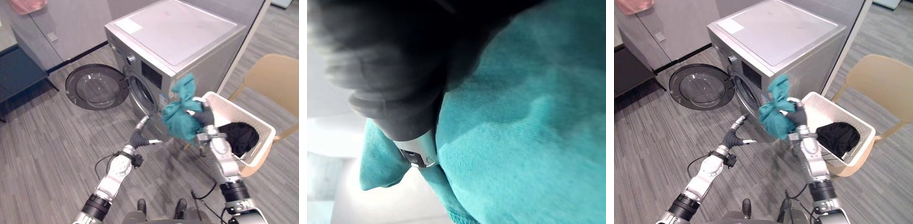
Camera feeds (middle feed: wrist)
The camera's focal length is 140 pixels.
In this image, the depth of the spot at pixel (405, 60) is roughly 48 mm.
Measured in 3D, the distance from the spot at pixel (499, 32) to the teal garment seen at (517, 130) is 37 mm.
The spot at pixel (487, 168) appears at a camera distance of 62 mm.
